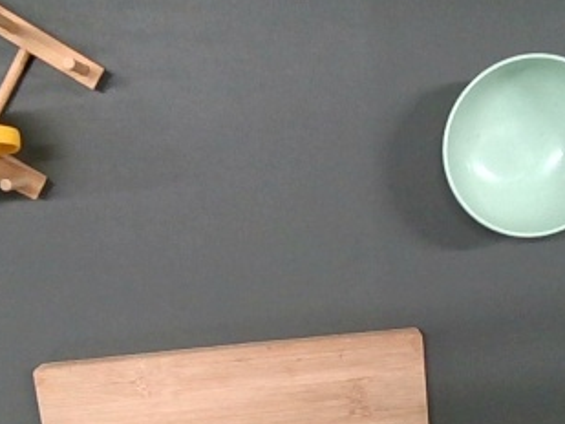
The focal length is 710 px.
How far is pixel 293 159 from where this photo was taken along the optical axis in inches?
23.07

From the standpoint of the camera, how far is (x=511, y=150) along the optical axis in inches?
22.59

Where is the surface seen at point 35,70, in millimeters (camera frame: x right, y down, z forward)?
(-198, -112, 580)

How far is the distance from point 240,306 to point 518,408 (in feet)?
0.848

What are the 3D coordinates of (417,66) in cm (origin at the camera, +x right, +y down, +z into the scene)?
(10.8, -11.5, 58.0)

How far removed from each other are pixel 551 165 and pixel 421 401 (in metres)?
0.220

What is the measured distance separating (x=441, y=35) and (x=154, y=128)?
0.241 metres

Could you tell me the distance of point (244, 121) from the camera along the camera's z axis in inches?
22.97

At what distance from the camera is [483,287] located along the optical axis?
23.40 inches

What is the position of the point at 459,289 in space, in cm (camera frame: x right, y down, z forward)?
(15.0, 6.6, 59.5)

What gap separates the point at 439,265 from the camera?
1.946ft

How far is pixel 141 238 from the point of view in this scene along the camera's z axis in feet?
1.940

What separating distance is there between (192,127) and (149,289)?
0.140 metres

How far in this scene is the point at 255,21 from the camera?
57.7cm

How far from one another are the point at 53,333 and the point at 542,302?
0.417m

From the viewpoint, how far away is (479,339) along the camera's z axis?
598 millimetres

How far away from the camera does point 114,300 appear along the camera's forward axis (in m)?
0.596

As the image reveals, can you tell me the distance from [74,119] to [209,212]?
13.2cm
